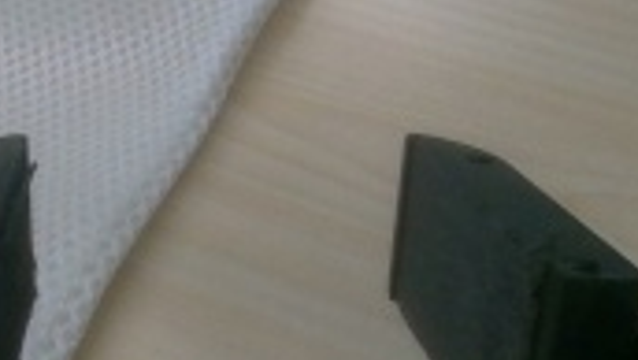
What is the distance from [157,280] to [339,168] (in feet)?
0.178

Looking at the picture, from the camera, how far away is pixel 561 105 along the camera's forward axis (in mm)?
226

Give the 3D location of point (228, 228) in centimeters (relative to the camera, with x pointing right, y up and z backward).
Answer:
(-2.2, -1.2, -19.6)

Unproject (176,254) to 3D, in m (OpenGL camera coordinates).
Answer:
(-0.034, -0.018, -0.191)

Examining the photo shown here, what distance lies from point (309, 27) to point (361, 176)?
0.166ft

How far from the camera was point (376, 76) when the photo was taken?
0.226 meters

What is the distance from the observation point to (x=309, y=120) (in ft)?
0.710

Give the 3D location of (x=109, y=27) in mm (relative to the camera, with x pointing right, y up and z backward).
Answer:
(-57, 42, -213)

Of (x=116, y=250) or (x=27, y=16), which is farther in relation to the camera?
(x=27, y=16)

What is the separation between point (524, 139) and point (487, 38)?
0.035 meters

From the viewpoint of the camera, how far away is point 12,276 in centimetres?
8.5

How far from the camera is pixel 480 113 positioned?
0.728 ft

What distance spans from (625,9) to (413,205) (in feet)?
0.545

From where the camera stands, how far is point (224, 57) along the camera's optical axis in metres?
0.212

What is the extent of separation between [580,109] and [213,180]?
0.096m

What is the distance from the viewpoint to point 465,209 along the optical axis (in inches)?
3.67

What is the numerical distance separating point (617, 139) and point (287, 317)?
3.79 inches

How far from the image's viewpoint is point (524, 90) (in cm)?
22.7

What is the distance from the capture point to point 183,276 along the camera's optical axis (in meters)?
0.188
